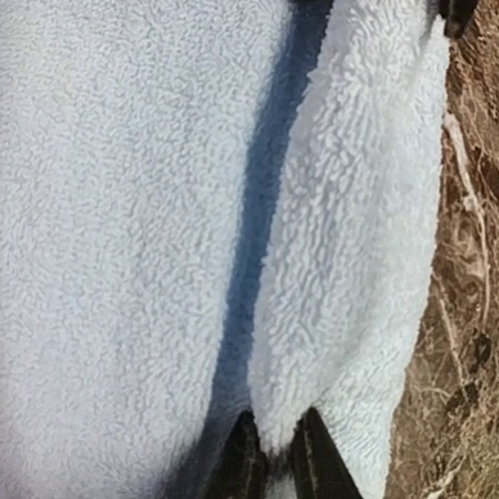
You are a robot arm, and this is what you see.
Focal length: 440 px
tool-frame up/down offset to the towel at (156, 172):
Up: 2.1 in
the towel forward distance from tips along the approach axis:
0.8 in
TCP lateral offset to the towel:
Left: 1.0 in
